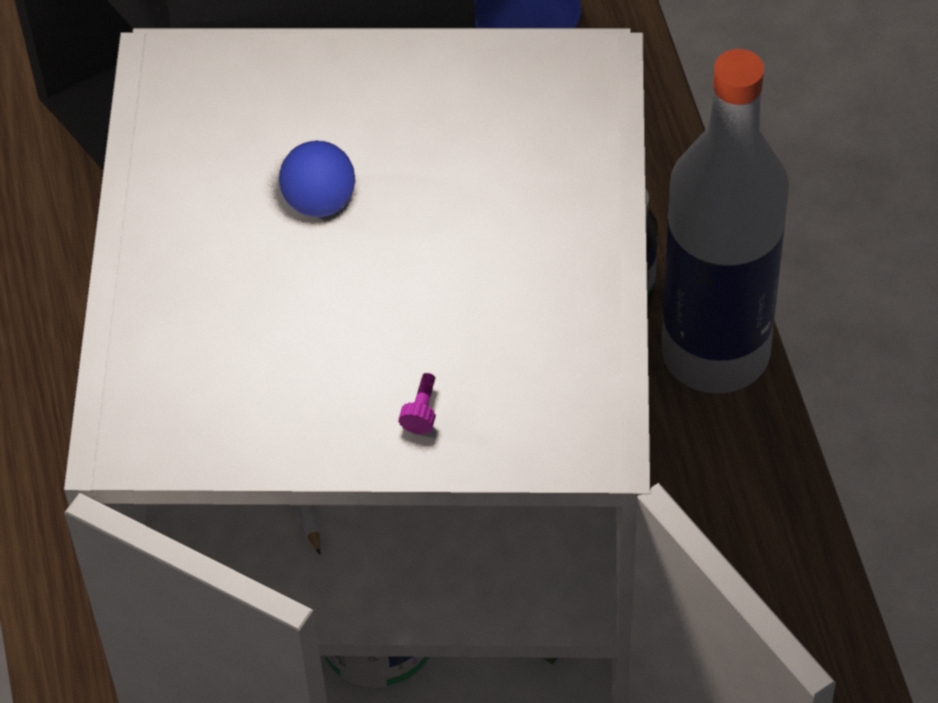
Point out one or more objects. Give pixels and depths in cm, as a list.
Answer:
- bolt [419, 409]: 144.8 cm

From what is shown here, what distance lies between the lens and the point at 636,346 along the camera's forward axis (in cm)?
149.0

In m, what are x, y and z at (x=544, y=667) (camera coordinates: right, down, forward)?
(0.048, 0.203, 1.763)

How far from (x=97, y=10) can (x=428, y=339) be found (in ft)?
2.02

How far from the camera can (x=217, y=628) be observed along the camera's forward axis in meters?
1.45

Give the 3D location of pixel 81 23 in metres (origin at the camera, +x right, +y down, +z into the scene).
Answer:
(-0.282, -0.239, 2.004)

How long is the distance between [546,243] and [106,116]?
594 millimetres

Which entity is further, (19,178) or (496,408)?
(19,178)

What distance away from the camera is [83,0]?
1988 millimetres

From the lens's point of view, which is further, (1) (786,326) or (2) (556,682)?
(1) (786,326)

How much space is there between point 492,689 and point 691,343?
0.911 ft

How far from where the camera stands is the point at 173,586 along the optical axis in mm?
1440

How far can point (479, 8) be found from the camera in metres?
2.08

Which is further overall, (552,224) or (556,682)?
(556,682)

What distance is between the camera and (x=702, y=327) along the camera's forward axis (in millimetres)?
1833

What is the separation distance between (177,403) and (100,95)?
611 mm

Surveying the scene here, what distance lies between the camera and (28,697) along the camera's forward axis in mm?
1777

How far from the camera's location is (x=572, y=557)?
161.2 cm
